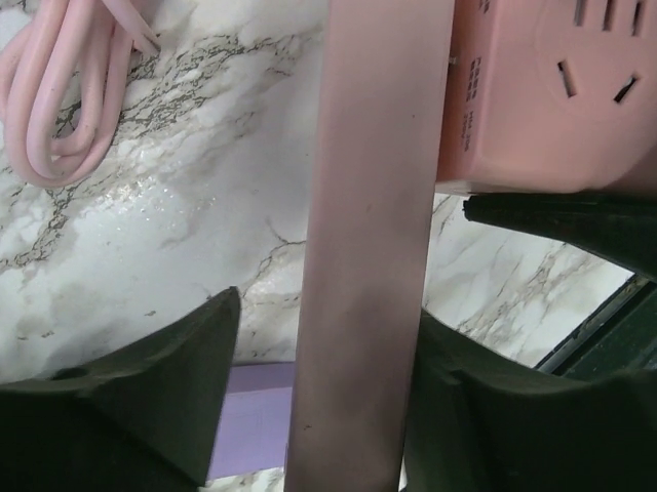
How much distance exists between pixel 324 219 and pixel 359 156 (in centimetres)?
1.6

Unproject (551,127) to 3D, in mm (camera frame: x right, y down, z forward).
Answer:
(46, -26, 83)

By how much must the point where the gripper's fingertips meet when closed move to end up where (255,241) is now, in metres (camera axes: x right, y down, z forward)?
(-0.036, -0.024, 0.073)

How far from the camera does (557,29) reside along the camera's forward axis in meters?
0.080

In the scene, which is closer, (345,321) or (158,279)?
(345,321)

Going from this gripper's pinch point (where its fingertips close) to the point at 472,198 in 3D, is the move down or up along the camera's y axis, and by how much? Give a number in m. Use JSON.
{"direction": "up", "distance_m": 0.034}

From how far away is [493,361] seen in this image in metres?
0.082

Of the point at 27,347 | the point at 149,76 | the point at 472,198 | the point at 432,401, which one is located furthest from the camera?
the point at 27,347

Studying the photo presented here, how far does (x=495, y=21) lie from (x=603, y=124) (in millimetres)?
32

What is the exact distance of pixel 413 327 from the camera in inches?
3.55

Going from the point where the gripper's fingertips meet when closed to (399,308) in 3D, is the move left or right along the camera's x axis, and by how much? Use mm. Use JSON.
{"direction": "right", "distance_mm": 22}

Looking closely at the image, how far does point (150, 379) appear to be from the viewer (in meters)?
0.074

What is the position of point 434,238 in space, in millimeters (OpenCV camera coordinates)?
(63, -8, 245)

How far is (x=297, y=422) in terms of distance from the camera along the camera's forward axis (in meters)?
0.092

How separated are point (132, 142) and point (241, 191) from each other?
5.6 cm

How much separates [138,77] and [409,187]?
0.158 m

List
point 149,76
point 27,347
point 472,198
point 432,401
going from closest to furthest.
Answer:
point 432,401 → point 472,198 → point 149,76 → point 27,347

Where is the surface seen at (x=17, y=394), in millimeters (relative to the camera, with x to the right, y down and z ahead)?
(-33, 15, 42)

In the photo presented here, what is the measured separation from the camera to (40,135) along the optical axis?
147 millimetres

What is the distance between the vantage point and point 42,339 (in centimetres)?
21.6

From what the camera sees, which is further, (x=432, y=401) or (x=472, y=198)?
(x=472, y=198)

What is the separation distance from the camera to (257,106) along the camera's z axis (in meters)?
0.199

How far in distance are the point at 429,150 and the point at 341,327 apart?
0.142ft

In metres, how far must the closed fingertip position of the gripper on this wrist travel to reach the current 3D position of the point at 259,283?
0.089

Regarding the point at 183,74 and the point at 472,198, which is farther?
the point at 183,74

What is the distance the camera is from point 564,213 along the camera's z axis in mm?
90

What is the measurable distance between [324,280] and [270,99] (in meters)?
0.140
